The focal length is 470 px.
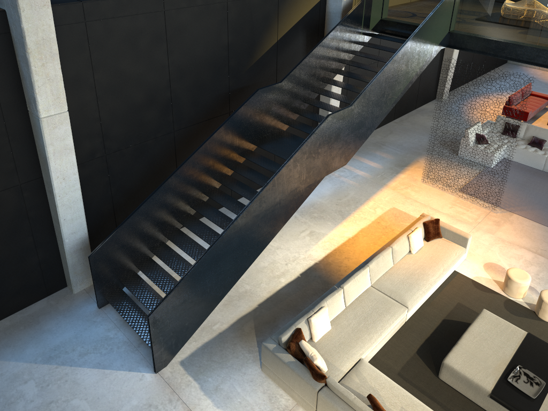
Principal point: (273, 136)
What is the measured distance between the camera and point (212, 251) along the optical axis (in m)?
6.89

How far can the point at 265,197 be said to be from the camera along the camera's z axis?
7383mm

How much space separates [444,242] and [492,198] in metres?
2.97

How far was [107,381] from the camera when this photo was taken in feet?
22.1

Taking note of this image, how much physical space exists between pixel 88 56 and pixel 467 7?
1703 centimetres

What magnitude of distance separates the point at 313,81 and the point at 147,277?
5189mm

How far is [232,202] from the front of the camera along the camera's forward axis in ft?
28.3

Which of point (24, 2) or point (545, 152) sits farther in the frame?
point (545, 152)

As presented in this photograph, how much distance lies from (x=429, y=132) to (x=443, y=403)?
9.31 meters

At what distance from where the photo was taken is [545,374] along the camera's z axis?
256 inches

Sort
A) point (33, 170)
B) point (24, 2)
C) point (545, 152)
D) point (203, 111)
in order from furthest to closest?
point (545, 152)
point (203, 111)
point (33, 170)
point (24, 2)

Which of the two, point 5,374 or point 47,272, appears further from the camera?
point 47,272

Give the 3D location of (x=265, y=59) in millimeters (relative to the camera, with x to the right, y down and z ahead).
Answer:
(-180, -1684, 10172)

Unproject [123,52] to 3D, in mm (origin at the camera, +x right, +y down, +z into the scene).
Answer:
(-2469, -1393, 7723)

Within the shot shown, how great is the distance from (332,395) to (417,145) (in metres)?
9.14

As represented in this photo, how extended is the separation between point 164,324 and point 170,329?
7.8 inches

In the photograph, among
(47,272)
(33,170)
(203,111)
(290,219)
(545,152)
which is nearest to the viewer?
(33,170)

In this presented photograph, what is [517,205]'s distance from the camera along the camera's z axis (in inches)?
435

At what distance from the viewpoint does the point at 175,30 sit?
8302mm

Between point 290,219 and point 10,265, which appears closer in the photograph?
point 10,265

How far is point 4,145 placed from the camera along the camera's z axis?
22.4 ft

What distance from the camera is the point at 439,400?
6565 millimetres

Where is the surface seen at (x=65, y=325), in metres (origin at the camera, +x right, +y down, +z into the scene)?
(-3.39, 3.06, 7.61)
